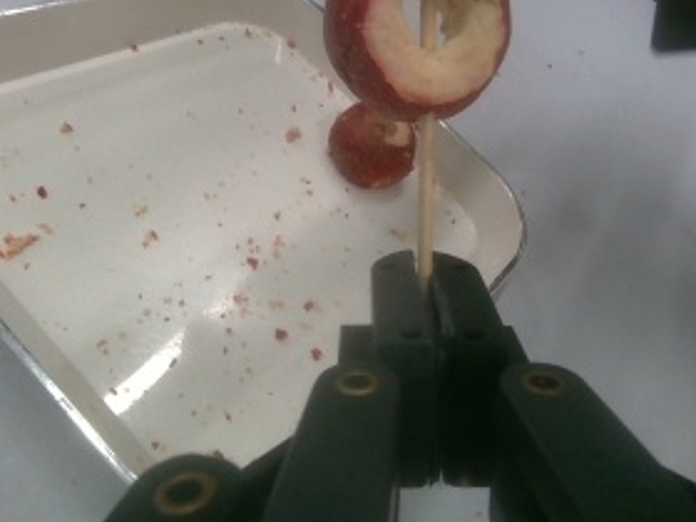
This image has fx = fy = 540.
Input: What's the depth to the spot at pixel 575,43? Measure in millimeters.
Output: 316mm
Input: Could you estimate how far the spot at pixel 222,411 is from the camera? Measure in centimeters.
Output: 13.2cm
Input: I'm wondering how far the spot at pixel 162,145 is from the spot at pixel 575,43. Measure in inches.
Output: 10.3in
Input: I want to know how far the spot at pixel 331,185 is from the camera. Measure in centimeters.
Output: 18.3cm
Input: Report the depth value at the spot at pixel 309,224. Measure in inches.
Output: 6.7in
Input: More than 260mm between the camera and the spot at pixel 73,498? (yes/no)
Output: no
